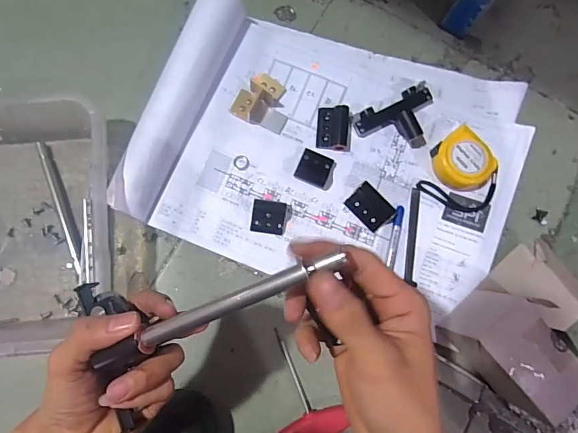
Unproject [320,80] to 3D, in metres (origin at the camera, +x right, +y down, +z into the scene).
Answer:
(0.040, -0.174, 0.513)

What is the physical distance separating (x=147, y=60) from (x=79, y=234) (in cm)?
23.9

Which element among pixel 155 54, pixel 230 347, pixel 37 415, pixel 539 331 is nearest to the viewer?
pixel 37 415

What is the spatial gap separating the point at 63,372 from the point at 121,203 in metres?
0.221

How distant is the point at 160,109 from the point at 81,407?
0.316 metres

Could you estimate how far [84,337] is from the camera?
237 millimetres

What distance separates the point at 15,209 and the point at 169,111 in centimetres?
21.7

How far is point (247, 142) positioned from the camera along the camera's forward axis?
493mm

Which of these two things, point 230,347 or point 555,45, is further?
point 555,45

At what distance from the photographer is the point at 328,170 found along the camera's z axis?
491 mm

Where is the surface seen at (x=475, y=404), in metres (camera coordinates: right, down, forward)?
(0.216, 0.219, 0.477)

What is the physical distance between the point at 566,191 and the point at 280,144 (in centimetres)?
36.7

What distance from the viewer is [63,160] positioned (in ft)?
1.552

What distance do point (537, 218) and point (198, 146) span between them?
0.431m

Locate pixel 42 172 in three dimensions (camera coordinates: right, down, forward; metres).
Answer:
(-0.292, -0.052, 0.459)

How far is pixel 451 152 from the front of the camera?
0.485 m

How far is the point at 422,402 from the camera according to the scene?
22.8cm

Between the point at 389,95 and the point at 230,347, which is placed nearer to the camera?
the point at 230,347

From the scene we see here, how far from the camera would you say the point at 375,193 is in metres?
0.492

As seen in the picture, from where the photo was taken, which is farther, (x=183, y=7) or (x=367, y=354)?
(x=183, y=7)

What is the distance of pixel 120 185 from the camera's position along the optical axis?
0.432 metres

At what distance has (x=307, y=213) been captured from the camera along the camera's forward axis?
0.494m

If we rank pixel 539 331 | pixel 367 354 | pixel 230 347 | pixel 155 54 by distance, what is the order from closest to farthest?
pixel 367 354 < pixel 539 331 < pixel 230 347 < pixel 155 54
